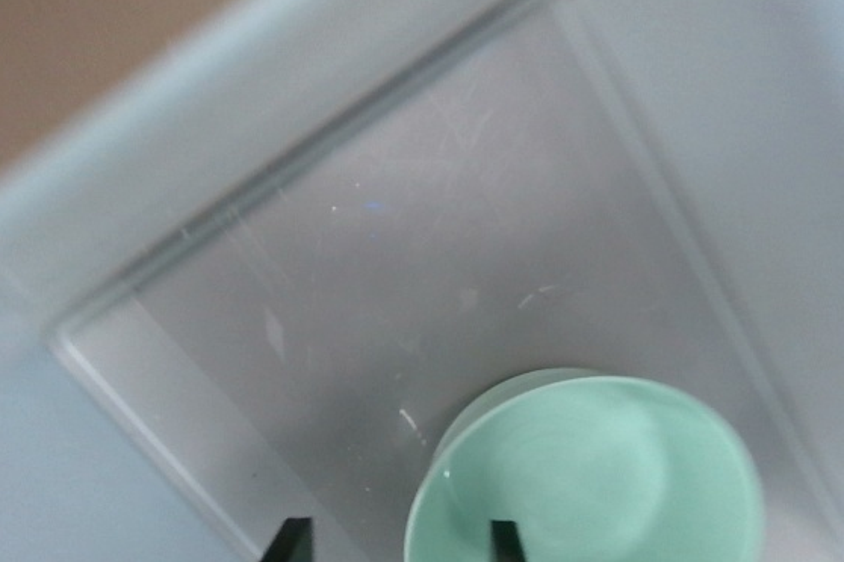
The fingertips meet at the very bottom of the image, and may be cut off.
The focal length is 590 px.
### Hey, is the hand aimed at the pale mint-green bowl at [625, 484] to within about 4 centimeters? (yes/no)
no

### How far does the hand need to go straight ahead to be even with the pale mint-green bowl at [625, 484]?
Around 7.3 centimeters to go.

